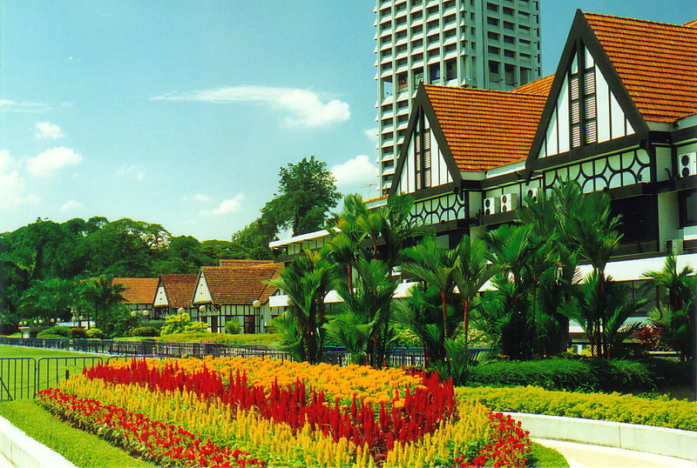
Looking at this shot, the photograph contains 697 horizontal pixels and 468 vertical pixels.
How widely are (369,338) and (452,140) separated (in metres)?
19.9

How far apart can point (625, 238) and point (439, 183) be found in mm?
10478

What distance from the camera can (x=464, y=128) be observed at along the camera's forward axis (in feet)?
116

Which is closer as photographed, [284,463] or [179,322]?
[284,463]

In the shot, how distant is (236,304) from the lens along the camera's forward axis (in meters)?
72.4

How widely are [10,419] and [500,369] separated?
380 inches

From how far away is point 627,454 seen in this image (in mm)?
10734

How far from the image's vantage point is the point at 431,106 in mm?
35188

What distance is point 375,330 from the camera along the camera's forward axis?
1628 centimetres

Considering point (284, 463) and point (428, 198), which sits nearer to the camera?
point (284, 463)

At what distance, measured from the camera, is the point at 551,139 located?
94.9 ft

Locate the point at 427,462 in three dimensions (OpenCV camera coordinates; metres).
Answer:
(0.83, 2.42, 7.73)

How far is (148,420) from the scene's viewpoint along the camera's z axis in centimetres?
1031

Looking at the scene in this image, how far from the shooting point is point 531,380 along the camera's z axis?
1476cm

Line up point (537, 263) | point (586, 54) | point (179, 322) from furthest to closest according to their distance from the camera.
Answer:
point (179, 322) > point (586, 54) > point (537, 263)

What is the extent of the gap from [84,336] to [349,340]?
57.9 metres

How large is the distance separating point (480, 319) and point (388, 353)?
2.34m

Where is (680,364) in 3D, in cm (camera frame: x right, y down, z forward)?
(695, 273, 1531)

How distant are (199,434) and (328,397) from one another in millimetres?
2483

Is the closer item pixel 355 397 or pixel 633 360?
pixel 355 397

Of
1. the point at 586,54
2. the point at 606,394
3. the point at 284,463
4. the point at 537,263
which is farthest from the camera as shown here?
the point at 586,54

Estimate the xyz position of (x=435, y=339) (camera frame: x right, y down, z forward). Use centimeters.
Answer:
(183, 224, 1543)

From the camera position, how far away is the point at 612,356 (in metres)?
15.9
